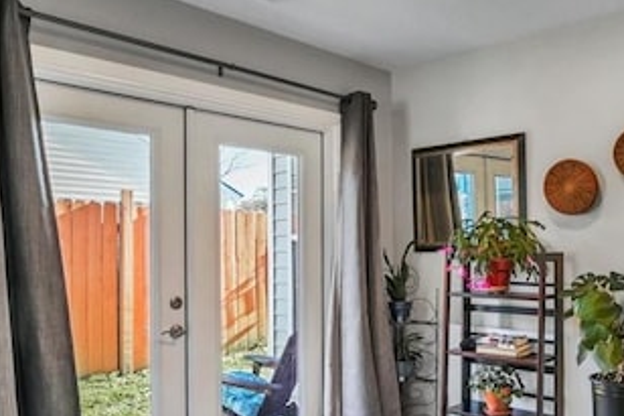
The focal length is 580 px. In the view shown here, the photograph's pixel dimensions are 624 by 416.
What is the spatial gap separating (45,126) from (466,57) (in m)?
2.23

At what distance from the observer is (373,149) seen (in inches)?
140

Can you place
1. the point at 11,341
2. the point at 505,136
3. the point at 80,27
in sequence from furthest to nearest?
the point at 505,136, the point at 80,27, the point at 11,341

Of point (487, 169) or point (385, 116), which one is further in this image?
point (385, 116)

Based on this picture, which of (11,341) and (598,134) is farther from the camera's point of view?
(598,134)

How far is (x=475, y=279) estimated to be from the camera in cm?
298

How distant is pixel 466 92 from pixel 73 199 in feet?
7.12

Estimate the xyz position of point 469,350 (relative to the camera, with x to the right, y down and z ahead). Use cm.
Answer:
(86, 78, 301)

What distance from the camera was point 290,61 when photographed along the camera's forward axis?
11.1 ft

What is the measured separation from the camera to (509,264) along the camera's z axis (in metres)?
2.83

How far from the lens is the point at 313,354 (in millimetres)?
3451

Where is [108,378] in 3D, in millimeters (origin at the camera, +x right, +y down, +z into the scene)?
(-890, 781, 2754)

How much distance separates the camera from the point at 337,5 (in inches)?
115

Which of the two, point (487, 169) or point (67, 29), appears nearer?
point (67, 29)

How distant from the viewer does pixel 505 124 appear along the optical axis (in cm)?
324

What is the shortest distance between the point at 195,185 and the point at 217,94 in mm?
466

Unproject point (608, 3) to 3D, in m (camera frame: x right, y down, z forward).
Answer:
(1.43, -0.98, 2.68)

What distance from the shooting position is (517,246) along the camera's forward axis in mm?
2759

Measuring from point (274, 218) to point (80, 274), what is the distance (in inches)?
41.6

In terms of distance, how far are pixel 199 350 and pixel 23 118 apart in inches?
50.7

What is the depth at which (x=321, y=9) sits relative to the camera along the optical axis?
117 inches

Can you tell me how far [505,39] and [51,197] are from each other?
94.3 inches

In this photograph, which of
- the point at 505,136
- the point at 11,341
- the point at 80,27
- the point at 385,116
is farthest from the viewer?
the point at 385,116
